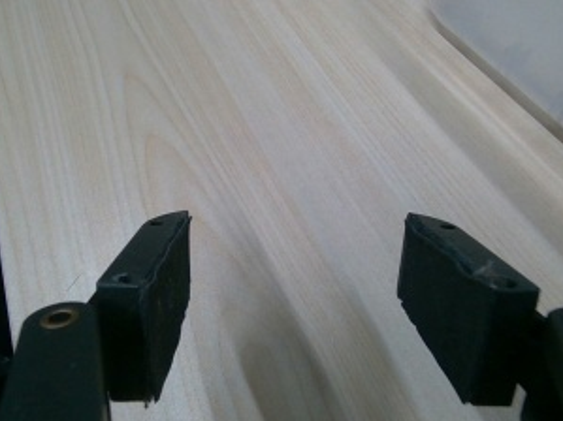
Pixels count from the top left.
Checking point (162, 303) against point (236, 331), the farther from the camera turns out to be point (236, 331).
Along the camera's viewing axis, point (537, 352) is 7.0 centimeters out.
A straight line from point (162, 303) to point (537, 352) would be 6.5 centimeters long.
